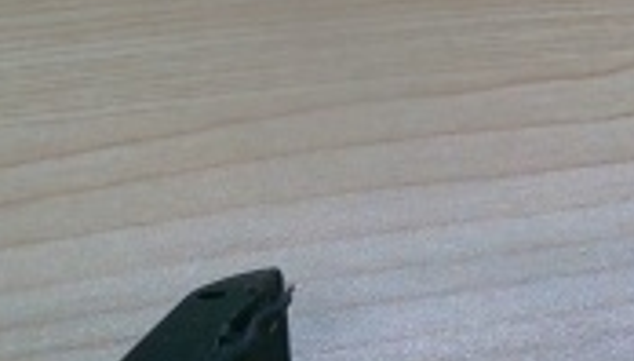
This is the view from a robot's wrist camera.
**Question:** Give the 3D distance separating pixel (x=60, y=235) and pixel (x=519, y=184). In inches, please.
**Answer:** approx. 2.9 inches

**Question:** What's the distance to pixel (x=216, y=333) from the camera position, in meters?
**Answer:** approx. 0.078 meters

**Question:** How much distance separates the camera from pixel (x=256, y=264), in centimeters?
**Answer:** approx. 12.4 centimeters

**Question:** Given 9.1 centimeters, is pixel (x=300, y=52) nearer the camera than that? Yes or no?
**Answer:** no

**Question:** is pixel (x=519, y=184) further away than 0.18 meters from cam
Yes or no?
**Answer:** no

